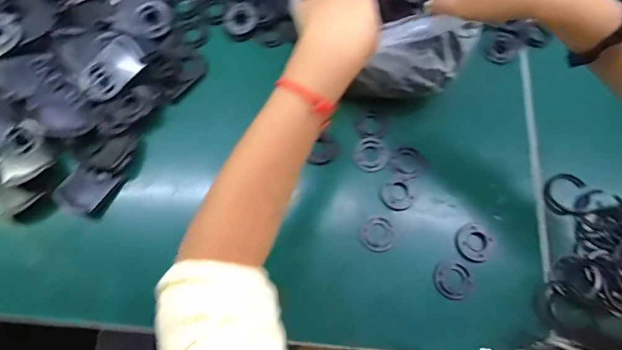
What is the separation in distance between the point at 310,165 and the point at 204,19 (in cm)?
26.7

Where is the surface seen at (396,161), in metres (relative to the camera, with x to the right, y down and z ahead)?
(0.109, -0.017, 0.511)

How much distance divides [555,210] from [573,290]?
0.317 ft

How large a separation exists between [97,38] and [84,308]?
13.43 inches

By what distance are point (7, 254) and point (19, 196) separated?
70 mm

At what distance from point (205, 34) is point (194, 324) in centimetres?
43.5

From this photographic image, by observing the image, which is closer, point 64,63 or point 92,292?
point 92,292

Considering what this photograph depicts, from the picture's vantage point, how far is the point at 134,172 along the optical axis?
0.508 meters

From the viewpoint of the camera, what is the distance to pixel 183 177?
55.0 cm

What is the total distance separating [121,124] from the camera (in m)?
0.506

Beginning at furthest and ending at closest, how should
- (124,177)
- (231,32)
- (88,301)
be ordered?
(231,32) > (124,177) > (88,301)

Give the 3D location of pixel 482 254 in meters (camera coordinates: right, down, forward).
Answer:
(0.201, 0.093, 0.470)

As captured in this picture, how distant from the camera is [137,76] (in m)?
0.514

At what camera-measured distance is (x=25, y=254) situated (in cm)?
46.4

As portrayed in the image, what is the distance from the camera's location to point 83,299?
0.455 meters

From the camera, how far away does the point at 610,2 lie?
30.9 cm

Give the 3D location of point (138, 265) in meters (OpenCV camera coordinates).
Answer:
(-0.207, 0.108, 0.481)

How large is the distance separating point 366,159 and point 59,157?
0.386m

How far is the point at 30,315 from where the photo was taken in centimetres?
44.5

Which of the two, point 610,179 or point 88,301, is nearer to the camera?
point 88,301

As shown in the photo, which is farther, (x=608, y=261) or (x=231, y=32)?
(x=231, y=32)

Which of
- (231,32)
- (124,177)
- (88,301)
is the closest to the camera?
(88,301)

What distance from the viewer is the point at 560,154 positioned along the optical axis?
572 mm
